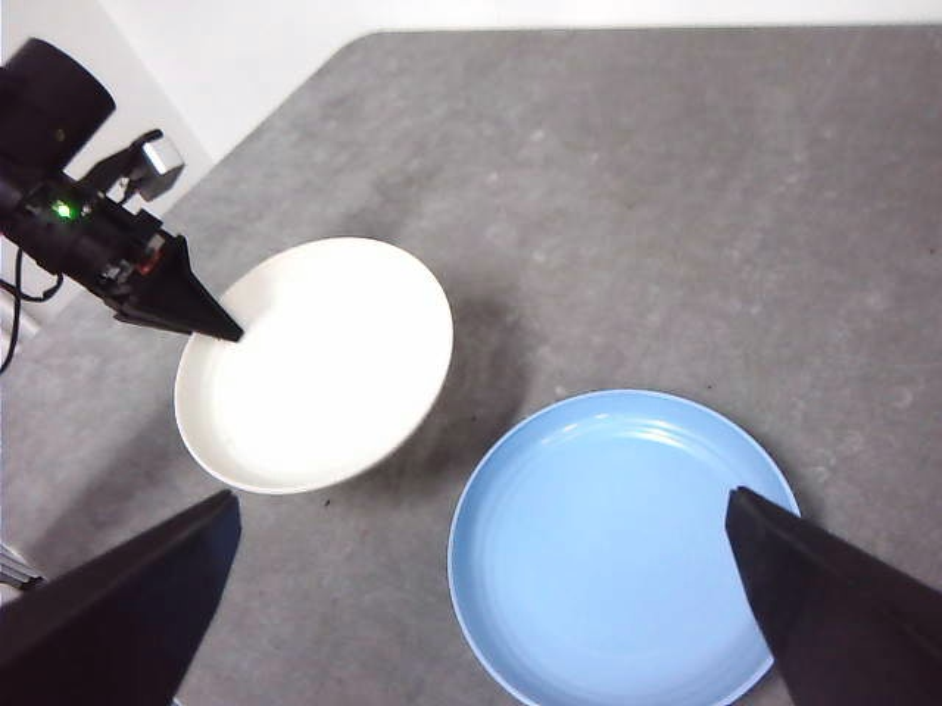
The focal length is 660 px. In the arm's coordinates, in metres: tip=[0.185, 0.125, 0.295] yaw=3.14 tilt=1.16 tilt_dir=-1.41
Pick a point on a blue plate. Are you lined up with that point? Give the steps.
Blue plate: pixel (627, 544)
Going straight down, the gripper lands: below the image
Gap right in the image ≈ -0.005 m
Gap up in the image ≈ 0.123 m
Image right, in the arm's axes = (cos(yaw), sin(yaw)) = (cos(3.14), sin(3.14)) = (-1.000, 0.002)
Image up, in the arm's axes = (-sin(yaw), cos(yaw)) = (-0.002, -1.000)
Move = gap right * image right + gap up * image up = -0.005 * (-1.000, 0.002) + 0.123 * (-0.002, -1.000) = (0.005, -0.123) m
Target = tip + move = (0.185, 0.125) + (0.005, -0.123) = (0.190, 0.002) m
Distance to move = sqrt(0.005^2 + (-0.123)^2) = 0.123 m
Lined up (within 0.02 m)? 0.123 >= 0.02, so no
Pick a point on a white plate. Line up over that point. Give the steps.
White plate: pixel (317, 368)
Going straight down, the gripper lands: below the image
Gap right in the image ≈ -0.191 m
Gap up in the image ≈ 0.250 m
Image right, in the arm's axes = (cos(yaw), sin(yaw)) = (cos(3.14), sin(3.14)) = (-1.000, 0.002)
Image up, in the arm's axes = (-sin(yaw), cos(yaw)) = (-0.002, -1.000)
Move = gap right * image right + gap up * image up = -0.191 * (-1.000, 0.002) + 0.250 * (-0.002, -1.000) = (0.191, -0.250) m
Target = tip + move = (0.185, 0.125) + (0.191, -0.250) = (0.376, -0.125) m
Distance to move = sqrt(0.191^2 + (-0.250)^2) = 0.315 m
Lined up before the move (within 0.02 m)? 0.315 >= 0.02, so no
